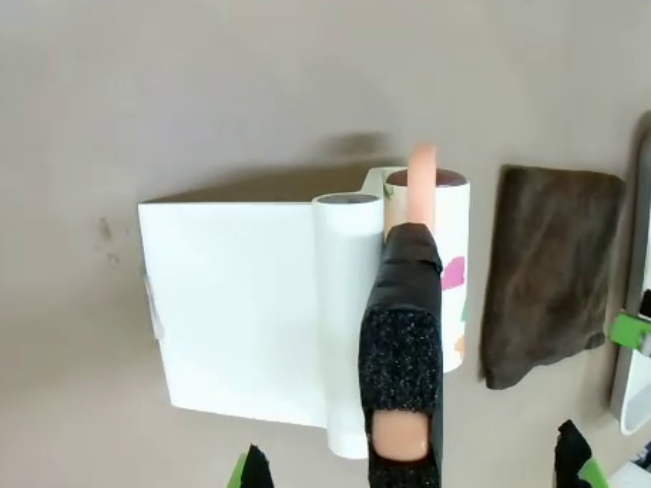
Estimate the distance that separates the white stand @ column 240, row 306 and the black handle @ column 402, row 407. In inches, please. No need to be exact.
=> approx. 4 in
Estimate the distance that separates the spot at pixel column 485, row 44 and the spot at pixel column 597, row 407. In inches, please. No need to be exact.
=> approx. 16 in
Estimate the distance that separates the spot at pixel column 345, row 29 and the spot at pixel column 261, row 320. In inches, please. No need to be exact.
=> approx. 6 in
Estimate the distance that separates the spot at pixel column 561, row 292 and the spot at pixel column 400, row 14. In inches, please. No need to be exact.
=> approx. 10 in
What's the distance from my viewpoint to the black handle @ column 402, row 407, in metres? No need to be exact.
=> approx. 0.13 m
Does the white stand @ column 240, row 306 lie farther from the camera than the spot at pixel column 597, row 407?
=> no
